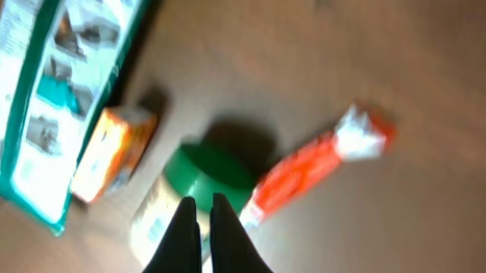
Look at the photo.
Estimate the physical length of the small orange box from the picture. That's around 8.8 centimeters.
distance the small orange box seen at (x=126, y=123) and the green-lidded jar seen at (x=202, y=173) My estimate is 7.7 centimeters.
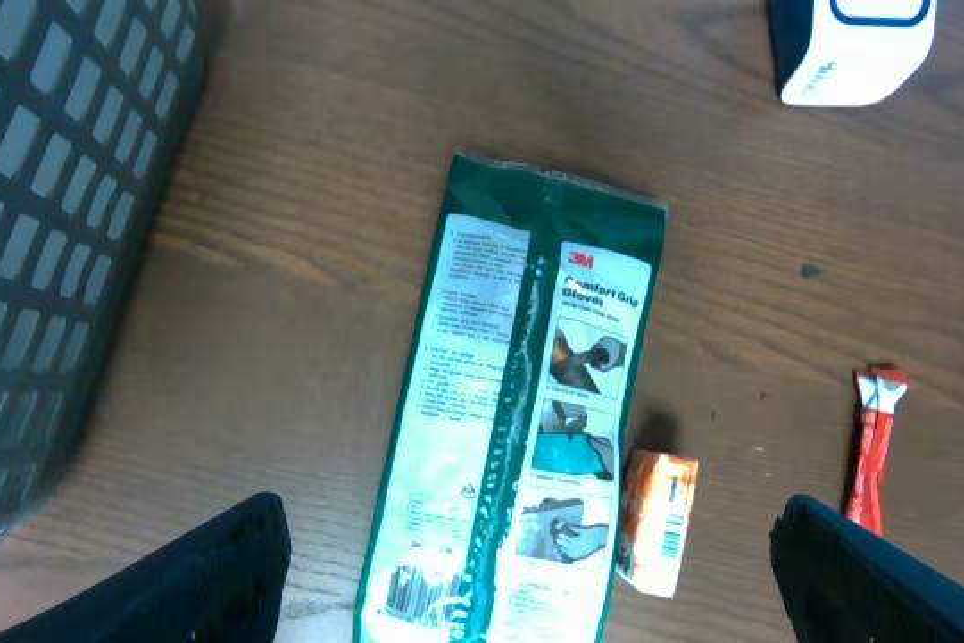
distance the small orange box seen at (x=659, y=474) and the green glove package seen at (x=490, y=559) My estimate is 10.4 centimeters.
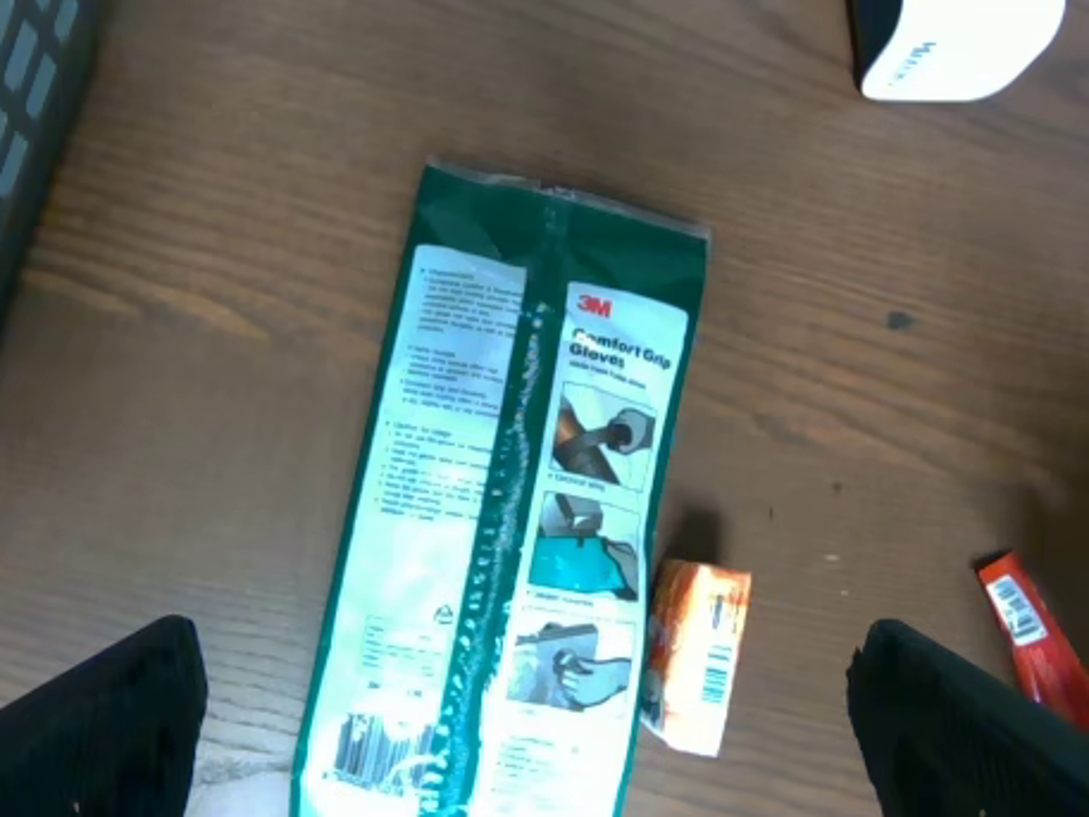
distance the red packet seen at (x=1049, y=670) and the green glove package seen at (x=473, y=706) My estimate is 28.8 centimeters.
